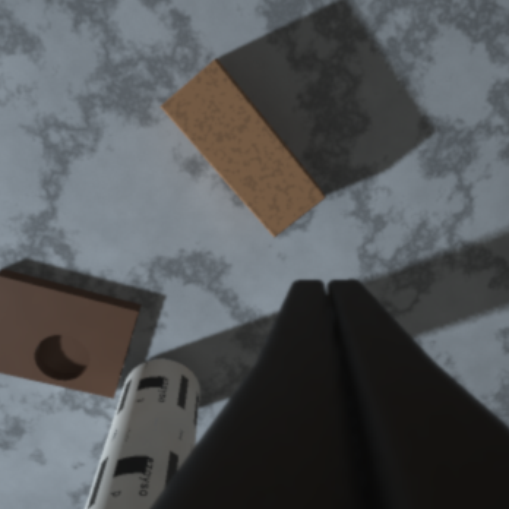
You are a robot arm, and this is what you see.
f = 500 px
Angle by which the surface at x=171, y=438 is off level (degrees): 90 deg
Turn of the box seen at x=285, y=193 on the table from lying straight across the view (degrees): 51 deg
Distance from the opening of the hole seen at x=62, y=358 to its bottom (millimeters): 8 millimeters
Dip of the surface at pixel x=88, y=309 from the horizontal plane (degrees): 0 deg
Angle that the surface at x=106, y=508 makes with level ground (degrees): 90 deg
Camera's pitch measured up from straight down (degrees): 22 deg
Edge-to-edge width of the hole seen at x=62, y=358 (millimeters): 36 millimeters
